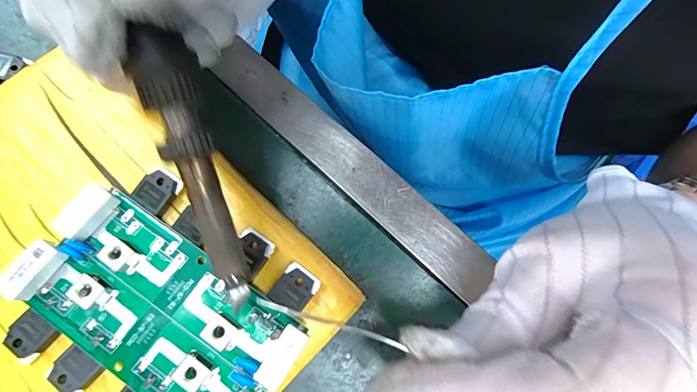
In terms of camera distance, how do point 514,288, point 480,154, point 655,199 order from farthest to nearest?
point 480,154 > point 655,199 > point 514,288

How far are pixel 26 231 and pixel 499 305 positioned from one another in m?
0.19

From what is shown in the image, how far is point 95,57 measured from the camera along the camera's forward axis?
4.26 inches

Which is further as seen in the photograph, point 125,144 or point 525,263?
point 125,144

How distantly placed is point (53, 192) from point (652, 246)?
0.732 ft

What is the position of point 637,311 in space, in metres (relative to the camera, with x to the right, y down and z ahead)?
(0.068, 0.027, 0.090)

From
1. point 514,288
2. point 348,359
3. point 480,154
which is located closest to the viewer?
point 514,288

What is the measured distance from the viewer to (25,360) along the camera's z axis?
14.9 centimetres

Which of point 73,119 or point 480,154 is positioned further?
point 480,154

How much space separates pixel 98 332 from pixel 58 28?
108 mm

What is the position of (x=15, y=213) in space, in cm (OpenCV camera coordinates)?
(-14.4, 0.8, 16.7)

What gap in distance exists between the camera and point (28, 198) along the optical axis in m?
0.17

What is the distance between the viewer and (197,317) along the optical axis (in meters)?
0.15

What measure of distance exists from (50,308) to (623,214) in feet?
0.68

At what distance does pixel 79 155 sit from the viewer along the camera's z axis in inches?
6.85

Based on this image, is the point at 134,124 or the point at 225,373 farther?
the point at 134,124

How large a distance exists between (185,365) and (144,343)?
0.072 ft

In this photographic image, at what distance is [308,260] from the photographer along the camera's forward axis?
0.17 m

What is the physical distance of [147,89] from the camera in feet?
0.39

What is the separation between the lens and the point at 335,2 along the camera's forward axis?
7.00 inches

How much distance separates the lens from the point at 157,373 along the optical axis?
145mm

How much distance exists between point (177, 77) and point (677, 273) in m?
0.15

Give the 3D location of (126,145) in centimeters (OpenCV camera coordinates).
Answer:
(-10.3, -2.4, 17.9)
